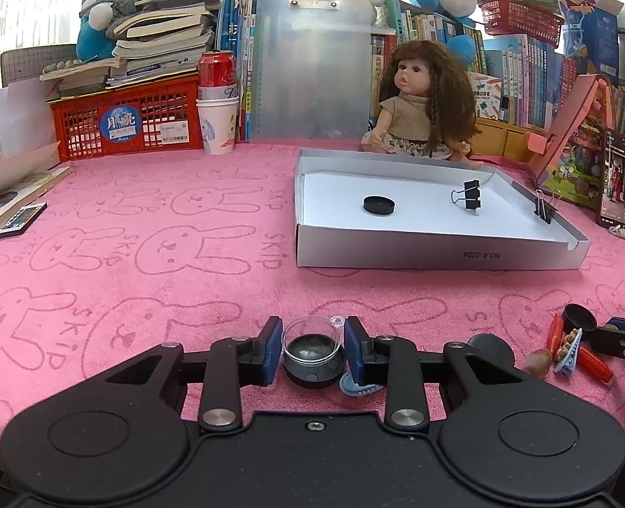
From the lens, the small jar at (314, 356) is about 6 inches away.
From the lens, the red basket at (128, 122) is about 21 inches away.
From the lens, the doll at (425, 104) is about 19 inches away.
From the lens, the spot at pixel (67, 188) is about 16 inches away.
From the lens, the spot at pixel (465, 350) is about 4 inches away.
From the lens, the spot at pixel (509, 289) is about 9 inches away.
